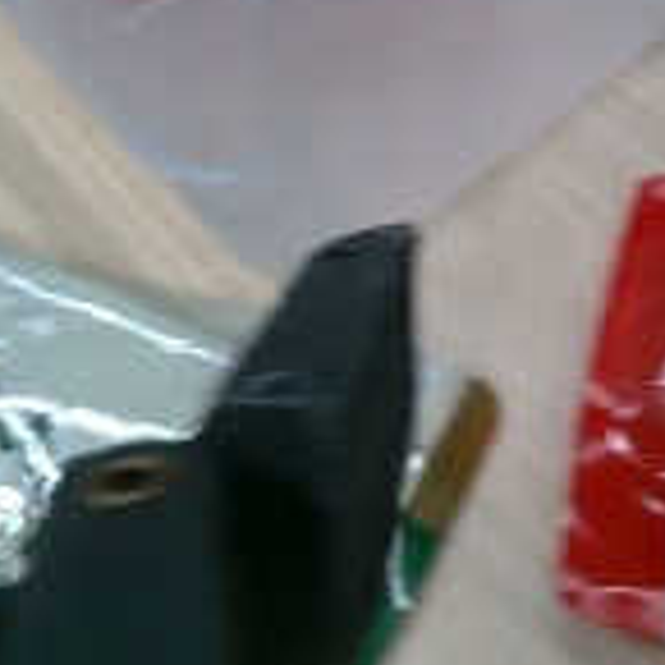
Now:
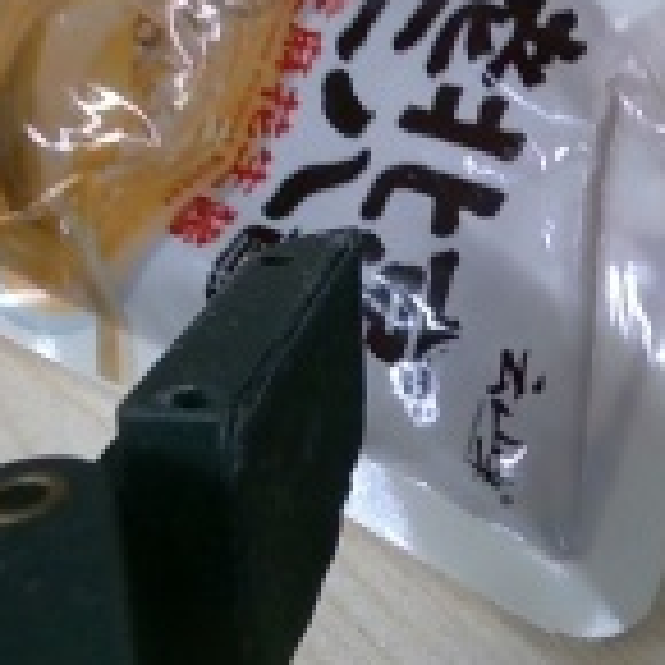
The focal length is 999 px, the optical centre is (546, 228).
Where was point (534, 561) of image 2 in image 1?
out of view
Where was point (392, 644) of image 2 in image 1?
out of view
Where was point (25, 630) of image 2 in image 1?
on the gripper
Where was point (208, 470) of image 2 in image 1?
on the gripper
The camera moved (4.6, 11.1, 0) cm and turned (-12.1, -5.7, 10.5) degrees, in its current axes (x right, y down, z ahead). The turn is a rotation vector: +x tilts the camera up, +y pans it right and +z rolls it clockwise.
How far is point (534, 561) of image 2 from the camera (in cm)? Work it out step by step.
In image 1: out of view, so can't triangulate
Depth by eye ≈ 12.1 cm
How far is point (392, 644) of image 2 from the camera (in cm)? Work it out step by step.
In image 1: out of view, so can't triangulate
Depth by eye ≈ 12.8 cm
